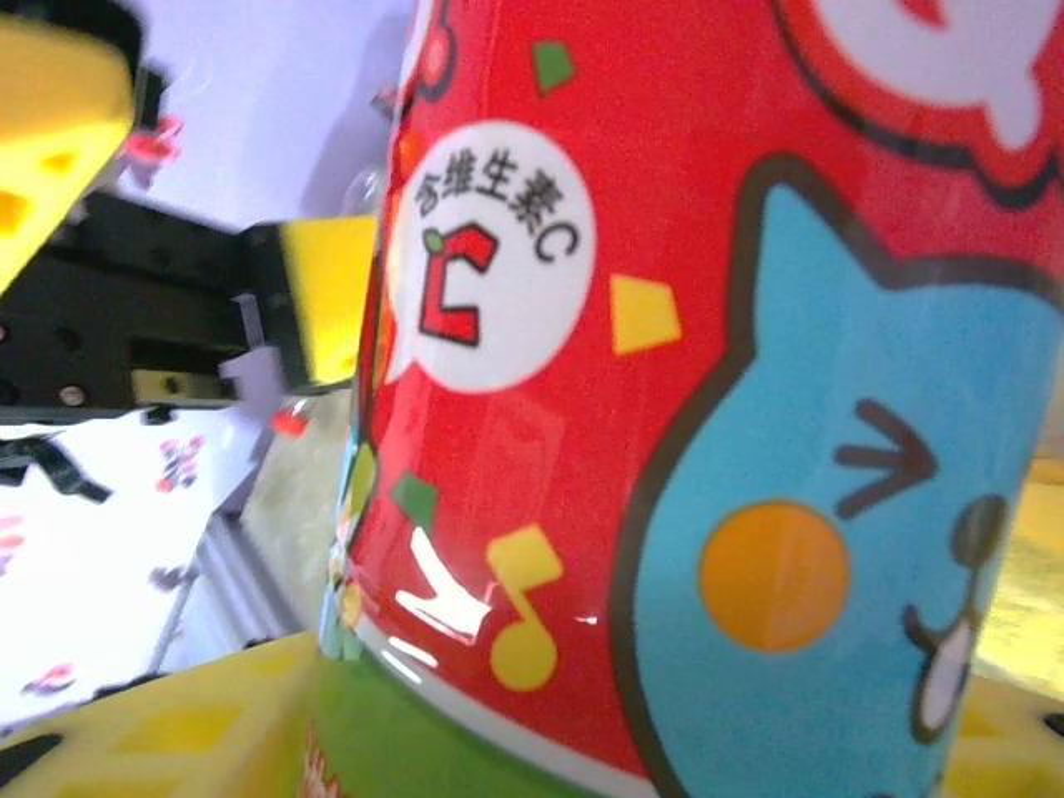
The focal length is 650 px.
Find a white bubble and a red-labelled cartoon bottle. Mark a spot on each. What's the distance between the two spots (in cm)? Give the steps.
White bubble: at (486, 311), depth ≈ 5.7 cm
Red-labelled cartoon bottle: at (710, 336), depth ≈ 5.2 cm
Gap across the image ≈ 1.9 cm
Depth gap = 5.7 - 5.2 = 0.5 cm
Distance = sqrt(gap across the image^2 + depth gap^2) = sqrt(1.9^2 + 0.5^2) = 2.0 cm
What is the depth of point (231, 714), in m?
0.07
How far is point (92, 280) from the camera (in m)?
0.18
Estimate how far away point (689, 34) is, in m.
0.05
